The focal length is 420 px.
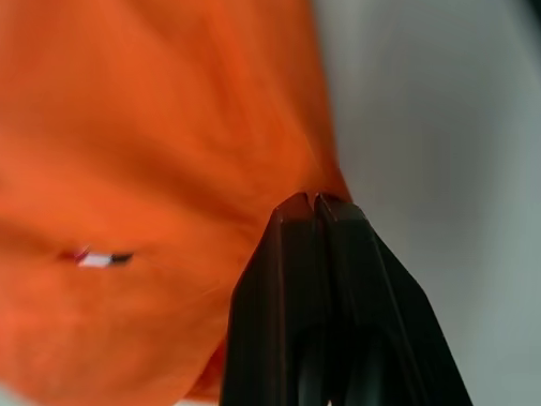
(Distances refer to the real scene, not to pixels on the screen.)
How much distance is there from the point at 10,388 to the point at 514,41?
244 millimetres

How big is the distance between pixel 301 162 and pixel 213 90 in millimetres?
34

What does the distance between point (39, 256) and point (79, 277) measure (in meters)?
0.021

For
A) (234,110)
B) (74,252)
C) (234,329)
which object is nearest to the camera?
(234,329)

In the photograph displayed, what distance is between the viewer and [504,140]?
0.393ft

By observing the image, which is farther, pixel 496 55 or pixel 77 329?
pixel 77 329

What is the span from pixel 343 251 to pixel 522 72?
89 millimetres

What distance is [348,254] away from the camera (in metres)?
0.068

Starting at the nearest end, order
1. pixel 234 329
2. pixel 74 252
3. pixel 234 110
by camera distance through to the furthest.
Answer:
1. pixel 234 329
2. pixel 234 110
3. pixel 74 252

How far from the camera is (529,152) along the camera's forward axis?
0.118 metres

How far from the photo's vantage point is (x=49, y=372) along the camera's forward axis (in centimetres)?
18.2

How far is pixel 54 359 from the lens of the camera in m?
0.179

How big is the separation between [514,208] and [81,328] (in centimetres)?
16.0

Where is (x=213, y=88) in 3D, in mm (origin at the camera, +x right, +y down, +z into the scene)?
(-16, -33, 120)

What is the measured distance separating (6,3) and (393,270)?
16.4 cm

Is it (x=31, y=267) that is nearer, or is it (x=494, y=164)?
(x=494, y=164)

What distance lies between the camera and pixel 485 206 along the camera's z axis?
0.399 ft

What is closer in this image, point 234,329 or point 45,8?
point 234,329

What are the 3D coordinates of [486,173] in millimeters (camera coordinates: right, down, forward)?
(63, -9, 121)

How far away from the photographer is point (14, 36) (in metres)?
0.151

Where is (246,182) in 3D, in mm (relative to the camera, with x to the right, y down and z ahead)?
(-7, -6, 117)

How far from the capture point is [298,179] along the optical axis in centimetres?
10.9

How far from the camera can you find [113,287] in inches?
6.15
